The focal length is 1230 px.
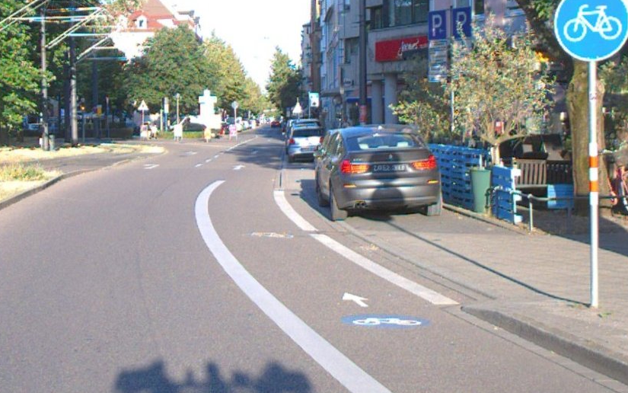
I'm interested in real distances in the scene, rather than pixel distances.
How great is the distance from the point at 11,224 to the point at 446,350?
11444 mm

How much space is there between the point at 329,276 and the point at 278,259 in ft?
5.73

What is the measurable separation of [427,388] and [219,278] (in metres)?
5.43

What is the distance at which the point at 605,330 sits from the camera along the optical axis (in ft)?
30.9

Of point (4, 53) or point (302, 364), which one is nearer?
point (302, 364)

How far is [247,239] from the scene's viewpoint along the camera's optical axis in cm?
1732

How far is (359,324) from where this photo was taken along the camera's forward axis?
32.9 ft

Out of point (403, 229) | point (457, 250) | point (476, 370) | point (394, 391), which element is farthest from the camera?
point (403, 229)

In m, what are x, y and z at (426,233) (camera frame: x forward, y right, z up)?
(18.18, 1.62, -0.50)

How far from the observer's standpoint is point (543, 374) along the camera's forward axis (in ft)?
26.6

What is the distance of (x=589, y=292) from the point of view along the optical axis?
11.3 metres

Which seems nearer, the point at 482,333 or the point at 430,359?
the point at 430,359

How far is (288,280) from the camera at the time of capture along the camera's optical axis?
1287 cm

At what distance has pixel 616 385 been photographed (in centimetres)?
788

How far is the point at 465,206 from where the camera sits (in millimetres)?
21970

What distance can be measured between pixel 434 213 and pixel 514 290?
9.22 m

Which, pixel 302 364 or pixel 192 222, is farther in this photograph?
pixel 192 222

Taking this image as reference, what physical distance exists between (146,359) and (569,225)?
37.6ft

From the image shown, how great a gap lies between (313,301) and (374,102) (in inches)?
2349

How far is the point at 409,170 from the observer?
21.0 meters

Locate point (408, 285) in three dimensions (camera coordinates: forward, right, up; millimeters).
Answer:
(12653, 943, -857)

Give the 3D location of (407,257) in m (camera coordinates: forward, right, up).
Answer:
(15.30, 1.13, -0.71)

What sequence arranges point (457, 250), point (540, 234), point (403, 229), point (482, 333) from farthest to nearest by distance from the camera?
1. point (403, 229)
2. point (540, 234)
3. point (457, 250)
4. point (482, 333)
